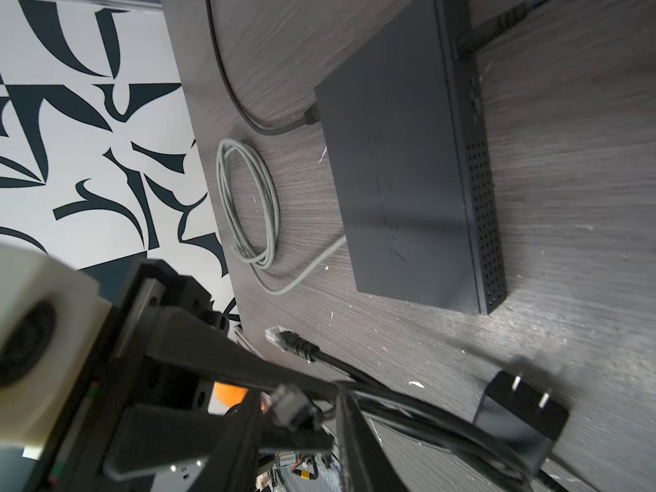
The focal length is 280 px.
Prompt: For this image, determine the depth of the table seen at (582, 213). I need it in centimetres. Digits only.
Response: 14.0

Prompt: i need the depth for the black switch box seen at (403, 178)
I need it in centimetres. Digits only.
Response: 17.7

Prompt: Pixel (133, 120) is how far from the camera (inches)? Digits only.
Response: 21.7

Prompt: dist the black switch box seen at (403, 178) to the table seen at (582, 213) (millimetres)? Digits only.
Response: 83

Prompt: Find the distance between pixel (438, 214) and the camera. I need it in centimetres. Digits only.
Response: 16.5

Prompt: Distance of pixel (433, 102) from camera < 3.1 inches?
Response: No

